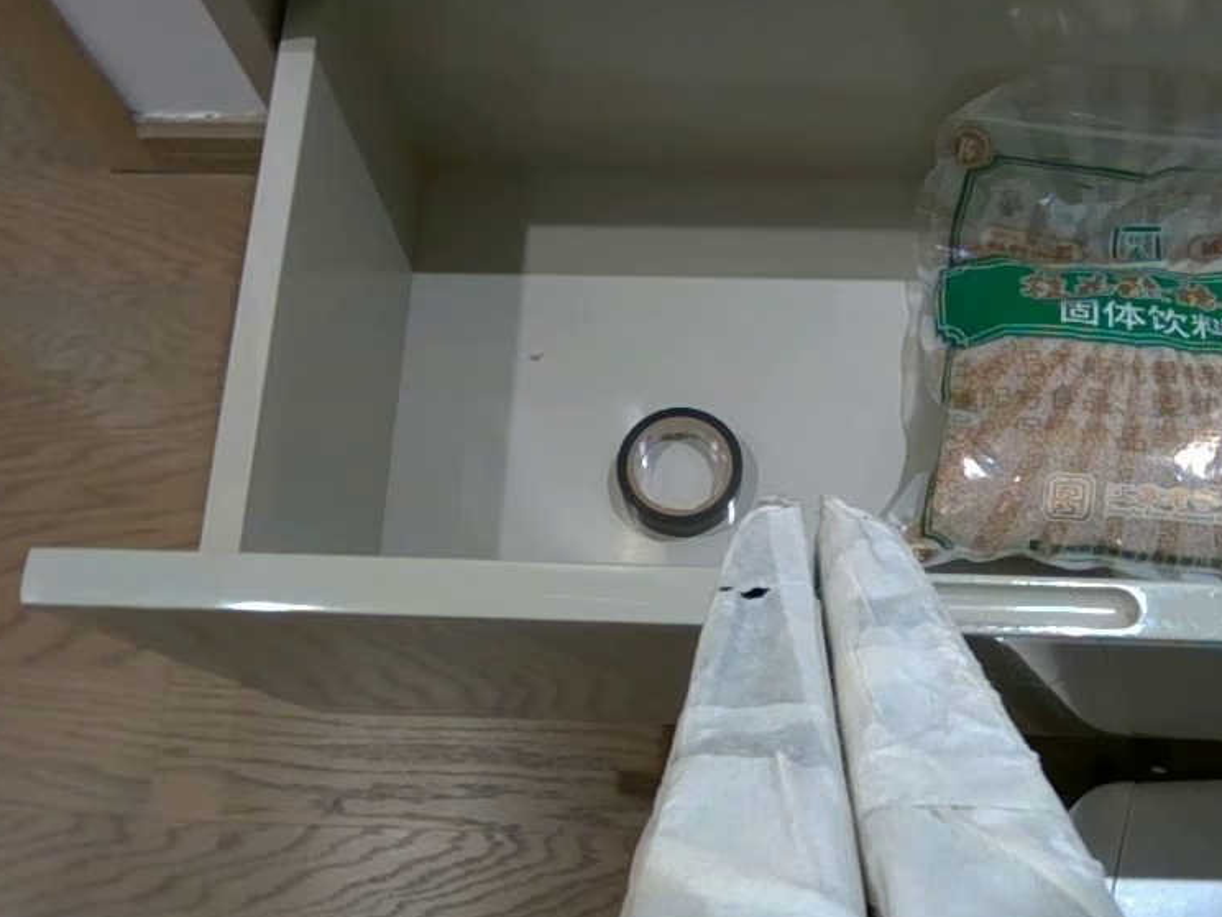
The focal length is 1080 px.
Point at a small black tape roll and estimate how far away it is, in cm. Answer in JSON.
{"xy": [682, 423], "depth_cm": 55.0}
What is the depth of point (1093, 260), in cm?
55.2
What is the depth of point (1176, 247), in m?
0.55
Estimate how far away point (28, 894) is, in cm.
88.9
